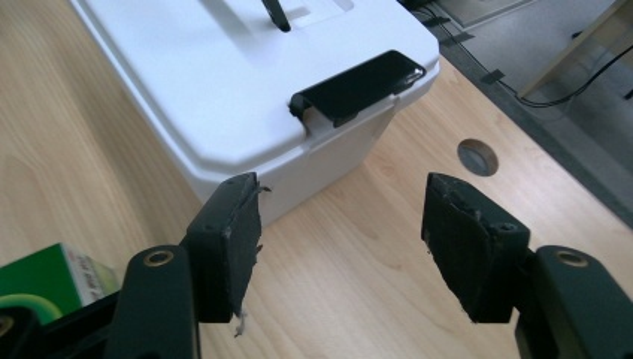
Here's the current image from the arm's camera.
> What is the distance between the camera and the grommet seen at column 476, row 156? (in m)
0.361 m
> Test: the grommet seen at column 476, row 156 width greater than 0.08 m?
no
